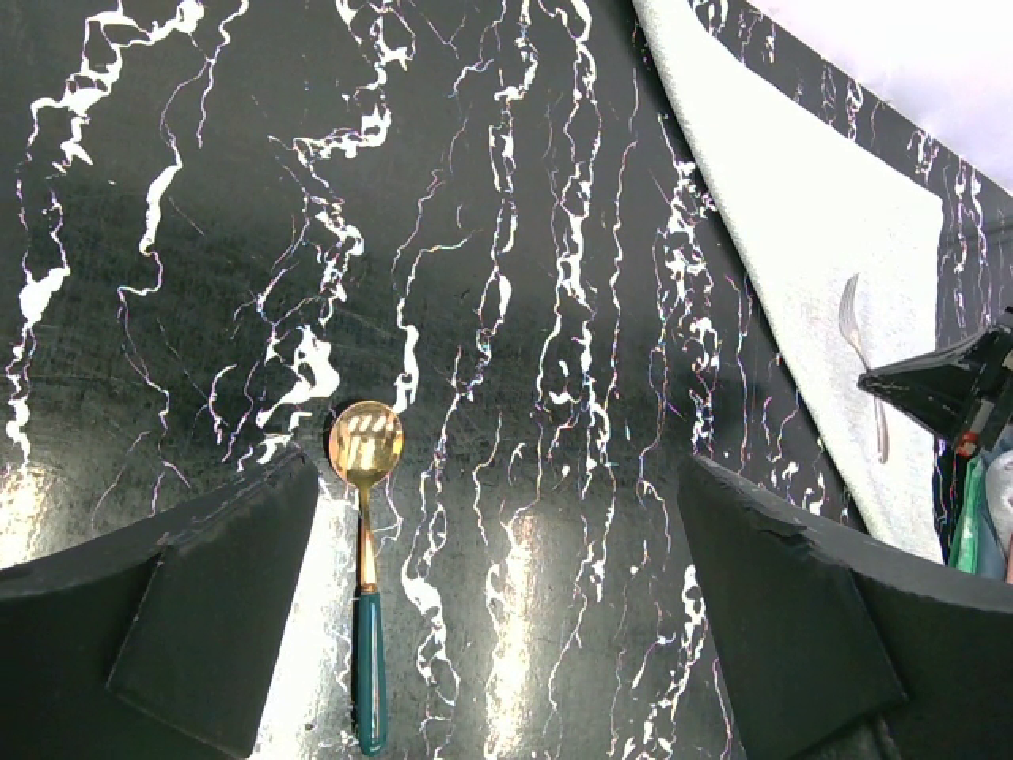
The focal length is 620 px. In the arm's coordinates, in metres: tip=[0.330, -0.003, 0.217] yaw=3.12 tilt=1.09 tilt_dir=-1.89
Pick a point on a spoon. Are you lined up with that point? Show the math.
Spoon: at (368, 434)
Going straight down, the gripper lands at: (308, 468)
Error right in the picture ≈ 0.026 m
Error up in the picture ≈ 0.019 m
Picture right, in the arm's axes = (cos(yaw), sin(yaw)) = (cos(3.12), sin(3.12)) = (-1.000, 0.022)
Picture up, in the arm's axes = (-sin(yaw), cos(yaw)) = (-0.022, -1.000)
Move = error right × picture right + error up × picture up = 0.026 × (-1.000, 0.022) + 0.019 × (-0.022, -1.000) = (-0.026, -0.018) m
Goal = tip + move = (0.330, -0.003) + (-0.026, -0.018) = (0.304, -0.021) m
Length of the move = √((-0.026)² + (-0.018)²) = 0.032 m
Lined up (within 0.02 m)? 0.032 ≥ 0.02, so no
